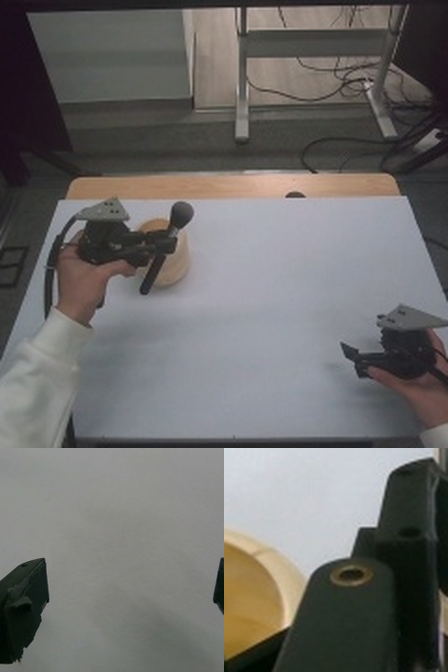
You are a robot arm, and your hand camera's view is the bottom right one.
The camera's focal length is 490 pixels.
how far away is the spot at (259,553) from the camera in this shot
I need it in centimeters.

19.9

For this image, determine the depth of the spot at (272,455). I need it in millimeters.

380

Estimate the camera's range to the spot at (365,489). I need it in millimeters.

361

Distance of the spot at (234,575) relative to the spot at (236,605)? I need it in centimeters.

1.8

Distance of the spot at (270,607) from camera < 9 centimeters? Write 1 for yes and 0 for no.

0

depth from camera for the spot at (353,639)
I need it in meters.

0.068

